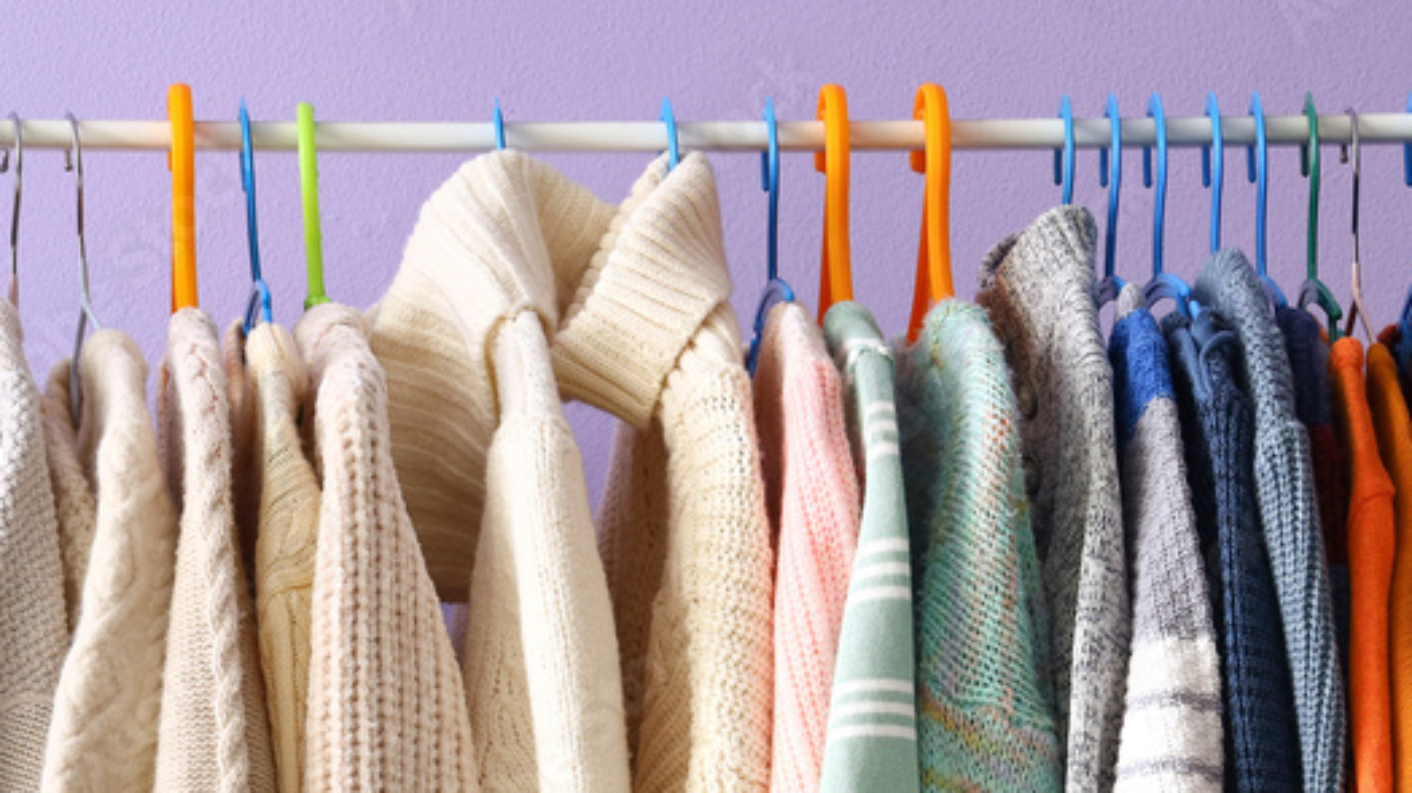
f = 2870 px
Can you estimate how far the blue hanger at (770,192) is from pixel (388,573)?
A: 0.6 ft B: 1.1 ft
=> B
Pixel (593,762) from the orange hanger at (934,205), distance?
A: 1.3 ft B: 0.7 ft
=> A
Can you tell how far pixel (593,762) is from the camera?
A: 4.6 ft B: 6.8 ft
=> A
depth of the blue hanger at (770,192)
A: 8.1 ft B: 5.1 ft C: 3.2 ft
=> B
How much distance separates the camera from pixel (832,444)?
A: 3.1 ft B: 4.8 ft
=> B
